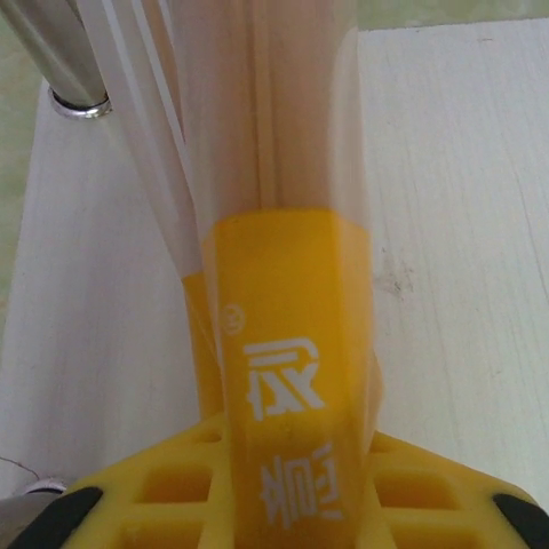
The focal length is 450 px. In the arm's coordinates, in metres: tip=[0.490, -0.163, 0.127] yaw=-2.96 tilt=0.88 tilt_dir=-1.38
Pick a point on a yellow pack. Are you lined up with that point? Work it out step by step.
Yellow pack: at (279, 343)
Spot straight below the gripper: (295, 414)
Gap right in the picture ≈ -0.001 m
Gap up in the picture ≈ 0.005 m
Picture right, in the arm's axes = (cos(yaw), sin(yaw)) = (cos(-2.96), sin(-2.96)) = (-0.984, -0.181)
Picture up, in the arm's axes = (-sin(yaw), cos(yaw)) = (0.181, -0.984)
Move = gap right * picture right + gap up * picture up = -0.001 * (-0.984, -0.181) + 0.005 * (0.181, -0.984) = (0.002, -0.005) m
Target = tip + move = (0.490, -0.163) + (0.002, -0.005) = (0.492, -0.168) m
Length of the move = sqrt(0.002^2 + (-0.005)^2) = 0.005 m
Lined up (within 0.02 m)? 0.005 < 0.02, so yes
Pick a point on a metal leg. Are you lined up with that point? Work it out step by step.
Metal leg: at (50, 57)
Spot straight below the gripper: (295, 414)
Gap right in the picture ≈ -0.087 m
Gap up in the picture ≈ 0.119 m
Picture right, in the arm's axes = (cos(yaw), sin(yaw)) = (cos(-2.96), sin(-2.96)) = (-0.984, -0.181)
Picture up, in the arm's axes = (-sin(yaw), cos(yaw)) = (0.181, -0.984)
Move = gap right * picture right + gap up * picture up = -0.087 * (-0.984, -0.181) + 0.119 * (0.181, -0.984) = (0.107, -0.101) m
Target = tip + move = (0.490, -0.163) + (0.107, -0.101) = (0.597, -0.264) m
Length of the move = sqrt(0.107^2 + (-0.101)^2) = 0.147 m
Lined up (within 0.02 m)? 0.147 >= 0.02, so no
